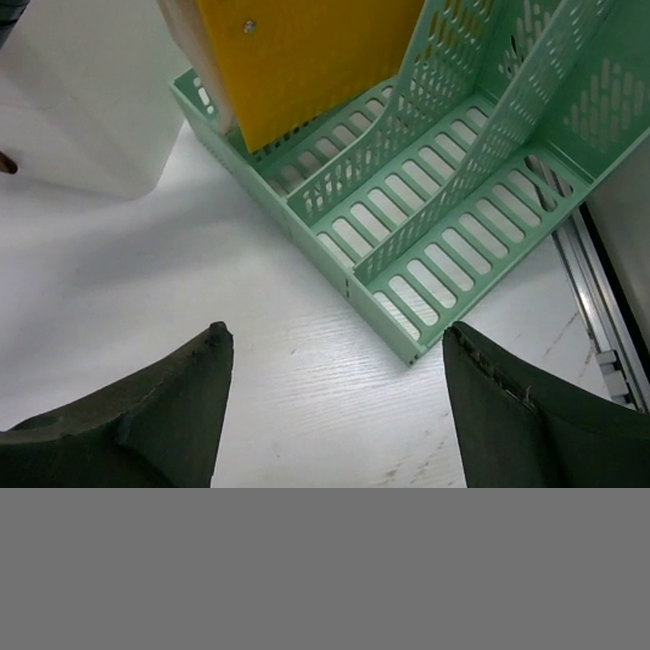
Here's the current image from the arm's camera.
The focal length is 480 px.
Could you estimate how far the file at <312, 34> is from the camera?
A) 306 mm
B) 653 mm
A) 306 mm
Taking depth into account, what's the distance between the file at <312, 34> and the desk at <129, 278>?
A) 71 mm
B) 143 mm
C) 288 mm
C) 288 mm
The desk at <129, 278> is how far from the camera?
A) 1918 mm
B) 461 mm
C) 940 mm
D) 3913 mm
B) 461 mm
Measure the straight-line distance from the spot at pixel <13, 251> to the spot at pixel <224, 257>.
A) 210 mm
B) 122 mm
A) 210 mm
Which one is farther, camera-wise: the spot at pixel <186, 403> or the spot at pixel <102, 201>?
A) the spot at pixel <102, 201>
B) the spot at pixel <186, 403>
A) the spot at pixel <102, 201>
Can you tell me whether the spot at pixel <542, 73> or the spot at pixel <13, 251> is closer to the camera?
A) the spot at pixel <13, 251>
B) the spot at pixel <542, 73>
B) the spot at pixel <542, 73>
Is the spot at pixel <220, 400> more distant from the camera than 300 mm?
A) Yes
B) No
B) No
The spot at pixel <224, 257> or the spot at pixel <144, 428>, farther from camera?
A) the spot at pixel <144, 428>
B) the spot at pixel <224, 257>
B) the spot at pixel <224, 257>
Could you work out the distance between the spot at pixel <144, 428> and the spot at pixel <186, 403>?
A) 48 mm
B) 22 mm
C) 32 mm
B) 22 mm
